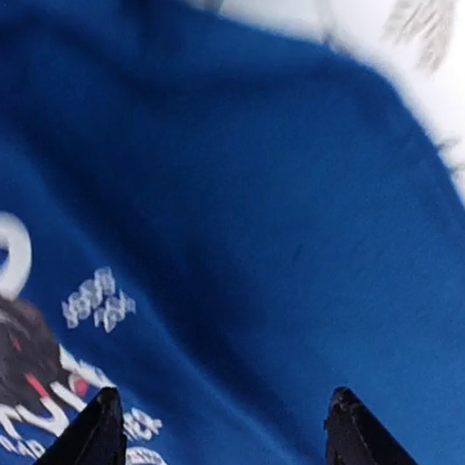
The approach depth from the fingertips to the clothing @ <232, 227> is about 2 in.
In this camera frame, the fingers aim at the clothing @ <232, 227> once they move up.
